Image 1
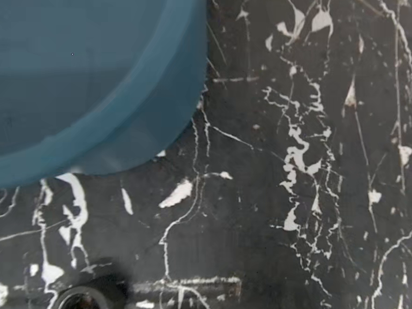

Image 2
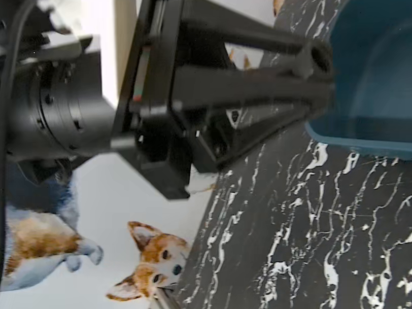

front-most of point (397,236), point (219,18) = Point (219,18).
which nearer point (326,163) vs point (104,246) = Point (326,163).
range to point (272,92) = 185 millimeters.
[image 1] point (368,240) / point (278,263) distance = 39 millimeters.
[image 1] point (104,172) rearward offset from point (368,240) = 21 millimeters.
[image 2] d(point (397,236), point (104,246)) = 506 millimeters.
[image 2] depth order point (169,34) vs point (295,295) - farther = Point (295,295).
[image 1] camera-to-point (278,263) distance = 123 millimeters.
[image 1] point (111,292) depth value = 129 millimeters.
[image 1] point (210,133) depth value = 137 millimeters.
